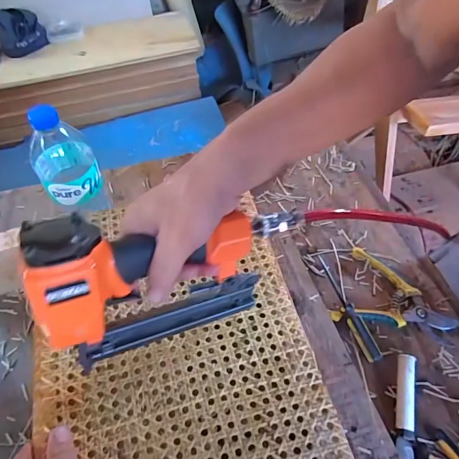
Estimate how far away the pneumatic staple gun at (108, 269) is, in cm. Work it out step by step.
Opposite edges: (22, 278), (258, 278)
Actual size ≈ 21.8 cm
Size in pixels = 258 - 22 = 236 px
Focal length ≈ 380 px
Depth = focal length × actual size / size in pixels = 380 × 21.8 / 236 = 35.1 cm
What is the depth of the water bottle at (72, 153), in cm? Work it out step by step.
Opposite edges: (35, 105), (88, 211)
Actual size ≈ 15.2 cm
Size in pixels = √((88 - 35)² + (211 - 105)²) = 119 px
Depth = focal length × actual size / size in pixels = 380 × 15.2 / 119 = 48.5 cm
